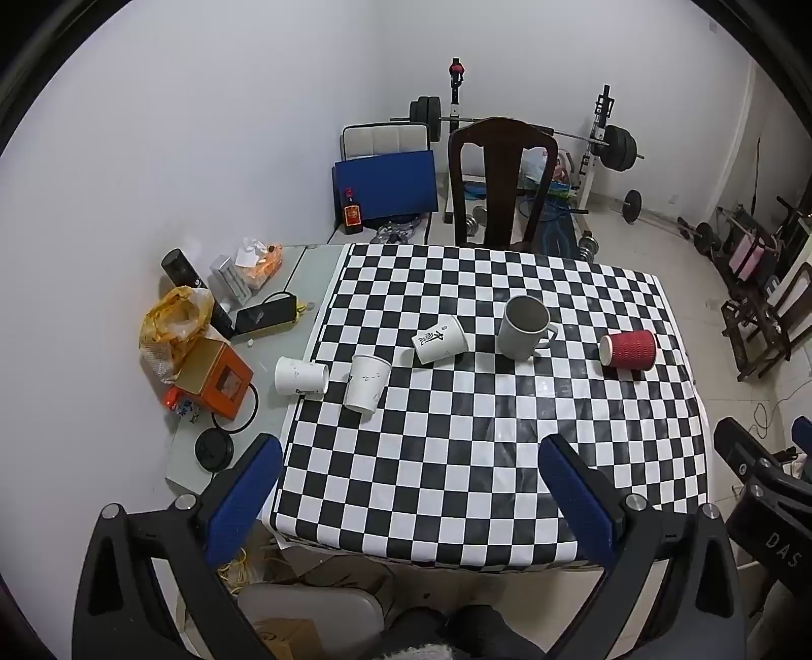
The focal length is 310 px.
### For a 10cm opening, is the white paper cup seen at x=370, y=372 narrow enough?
Yep.

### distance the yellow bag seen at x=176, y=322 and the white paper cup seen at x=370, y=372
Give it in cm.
Close to 37.6cm.

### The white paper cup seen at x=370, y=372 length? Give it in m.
0.097m.

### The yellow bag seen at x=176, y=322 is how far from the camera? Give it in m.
That's 0.454m.

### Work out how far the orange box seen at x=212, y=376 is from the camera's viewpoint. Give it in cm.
47.2cm or so.

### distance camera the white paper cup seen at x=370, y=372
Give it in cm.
The depth is 50.9cm.

